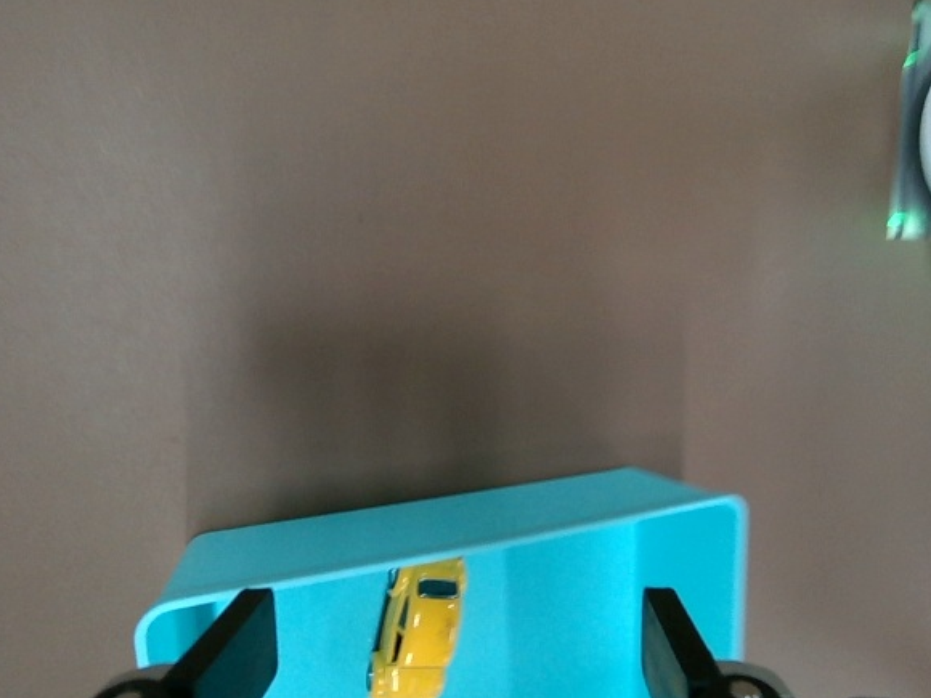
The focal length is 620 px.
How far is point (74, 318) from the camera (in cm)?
30.9
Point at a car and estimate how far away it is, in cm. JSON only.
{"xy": [419, 634], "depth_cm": 33.6}
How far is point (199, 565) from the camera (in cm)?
29.4
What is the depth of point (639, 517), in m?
0.332
